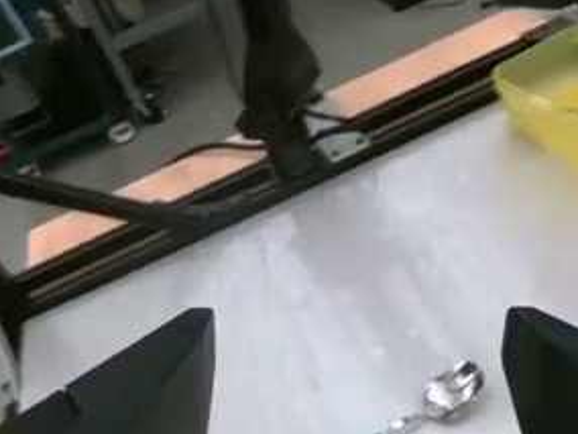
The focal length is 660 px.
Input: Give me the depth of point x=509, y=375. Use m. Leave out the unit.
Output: 0.11
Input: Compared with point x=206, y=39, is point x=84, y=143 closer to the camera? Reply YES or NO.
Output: YES
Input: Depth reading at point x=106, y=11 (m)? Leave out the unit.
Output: 2.89
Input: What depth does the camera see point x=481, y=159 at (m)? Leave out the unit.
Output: 0.69
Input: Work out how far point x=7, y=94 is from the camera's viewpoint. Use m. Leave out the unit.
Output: 2.73
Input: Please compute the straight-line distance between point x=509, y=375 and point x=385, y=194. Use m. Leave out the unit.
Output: 0.60
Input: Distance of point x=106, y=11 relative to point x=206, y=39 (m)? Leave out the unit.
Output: 0.62
